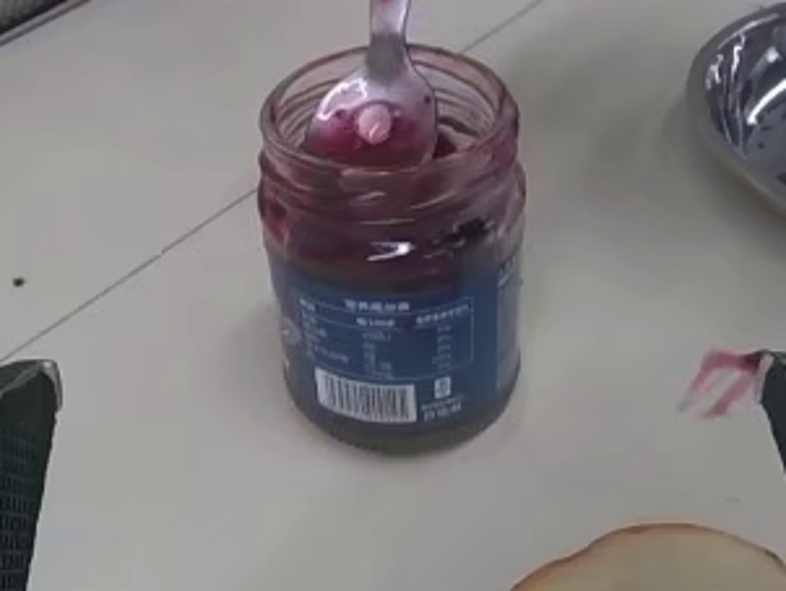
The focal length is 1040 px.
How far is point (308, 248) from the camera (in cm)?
21.6
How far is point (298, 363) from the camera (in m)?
0.243
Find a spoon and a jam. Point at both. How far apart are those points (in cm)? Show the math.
Spoon: pixel (376, 115), depth ≈ 22.0 cm
Jam: pixel (394, 259), depth ≈ 21.1 cm
Offset across the image ≈ 3.1 cm
Depth offset = 22.0 - 21.1 = 0.9 cm
Distance = √(offset across the image² + depth offset²) = √(3.1² + 0.9²) = 3.2 cm
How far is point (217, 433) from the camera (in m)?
0.263
